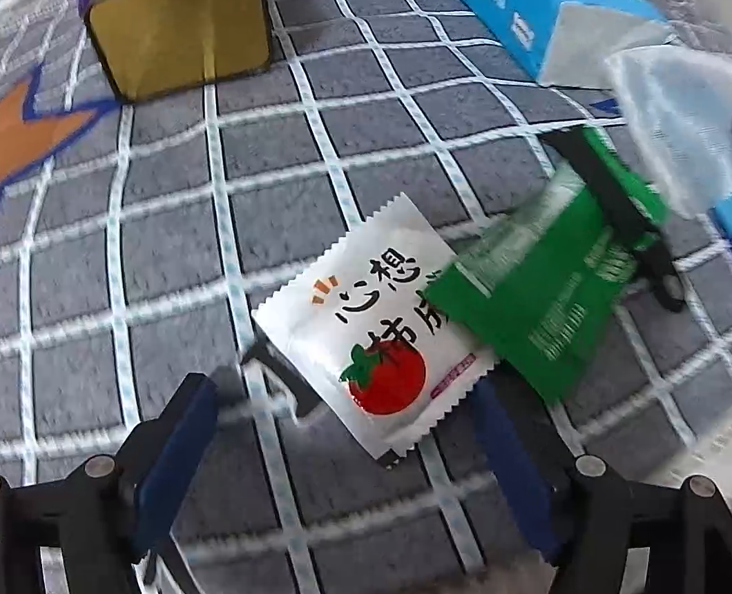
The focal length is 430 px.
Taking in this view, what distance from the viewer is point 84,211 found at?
0.456 ft

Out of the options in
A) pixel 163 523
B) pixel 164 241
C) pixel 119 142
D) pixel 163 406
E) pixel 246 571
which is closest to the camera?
pixel 163 523

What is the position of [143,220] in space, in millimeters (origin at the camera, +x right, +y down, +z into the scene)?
(-81, -27, 138)

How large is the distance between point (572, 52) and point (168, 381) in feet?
0.741

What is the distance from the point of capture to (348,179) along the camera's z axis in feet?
0.494

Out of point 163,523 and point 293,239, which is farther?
point 293,239

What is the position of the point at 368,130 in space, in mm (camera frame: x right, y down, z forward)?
(1, -67, 162)

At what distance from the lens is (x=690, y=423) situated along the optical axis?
11.5cm

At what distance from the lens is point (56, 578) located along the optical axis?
8.0 cm

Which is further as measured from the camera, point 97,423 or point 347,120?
point 347,120

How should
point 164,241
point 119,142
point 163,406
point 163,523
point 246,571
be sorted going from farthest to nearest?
point 119,142 → point 164,241 → point 163,406 → point 246,571 → point 163,523

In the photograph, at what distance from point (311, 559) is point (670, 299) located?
0.154 m

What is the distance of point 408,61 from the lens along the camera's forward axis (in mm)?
188

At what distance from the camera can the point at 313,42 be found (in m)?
0.191

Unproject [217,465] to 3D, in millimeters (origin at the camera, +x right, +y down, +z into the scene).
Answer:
(-41, 47, 106)

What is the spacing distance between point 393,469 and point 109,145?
0.567 feet

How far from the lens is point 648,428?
11.5 centimetres

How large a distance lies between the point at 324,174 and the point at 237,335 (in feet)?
0.222

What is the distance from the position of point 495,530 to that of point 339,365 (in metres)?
0.066

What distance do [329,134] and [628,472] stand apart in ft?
0.542

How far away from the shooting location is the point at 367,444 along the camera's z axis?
0.367 ft

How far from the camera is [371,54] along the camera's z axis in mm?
188
